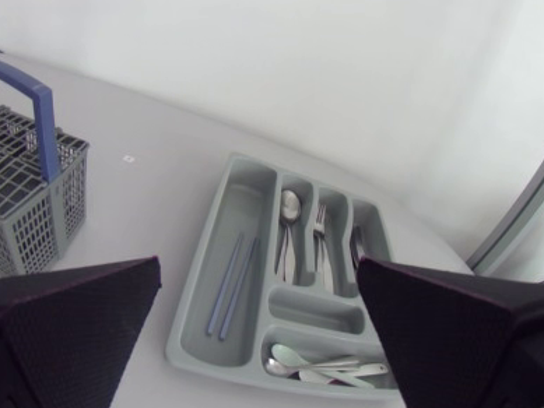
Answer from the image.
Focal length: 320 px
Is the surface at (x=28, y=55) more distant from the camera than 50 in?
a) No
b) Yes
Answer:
a) No
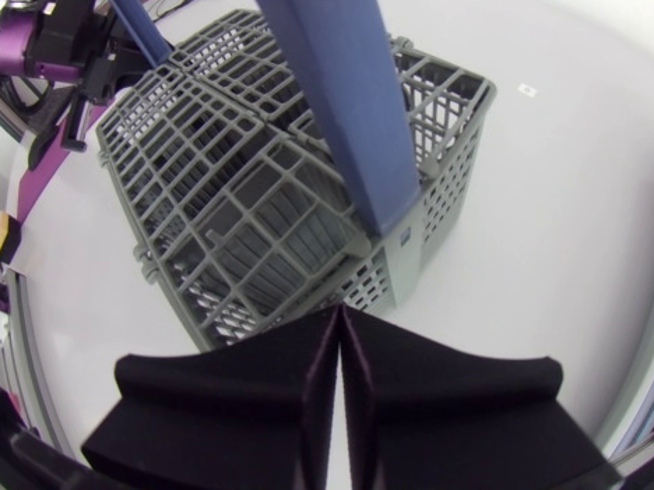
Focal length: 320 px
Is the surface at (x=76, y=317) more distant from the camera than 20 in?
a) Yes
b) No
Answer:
b) No
